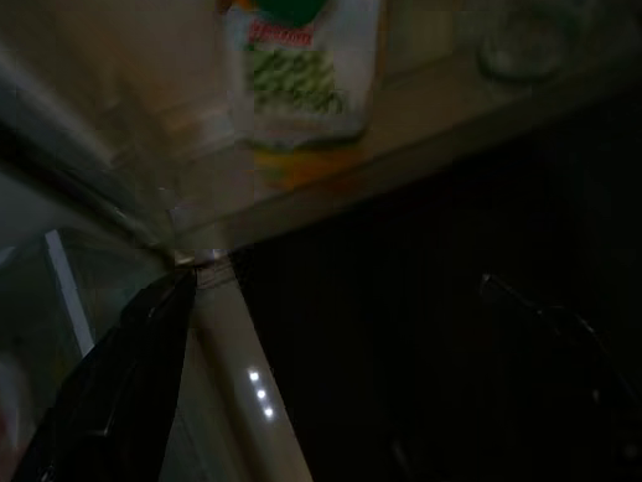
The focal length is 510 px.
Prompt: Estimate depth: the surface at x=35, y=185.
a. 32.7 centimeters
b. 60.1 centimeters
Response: a

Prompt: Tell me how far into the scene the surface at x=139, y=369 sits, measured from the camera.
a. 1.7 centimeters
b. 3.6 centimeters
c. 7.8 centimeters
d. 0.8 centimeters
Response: c

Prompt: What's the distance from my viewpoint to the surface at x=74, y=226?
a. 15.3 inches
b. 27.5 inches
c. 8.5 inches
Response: a

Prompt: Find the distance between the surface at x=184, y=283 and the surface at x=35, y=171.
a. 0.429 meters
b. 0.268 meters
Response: b

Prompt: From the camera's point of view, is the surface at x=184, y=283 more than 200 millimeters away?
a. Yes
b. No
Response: b

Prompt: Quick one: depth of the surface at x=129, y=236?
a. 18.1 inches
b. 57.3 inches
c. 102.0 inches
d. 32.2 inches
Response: a

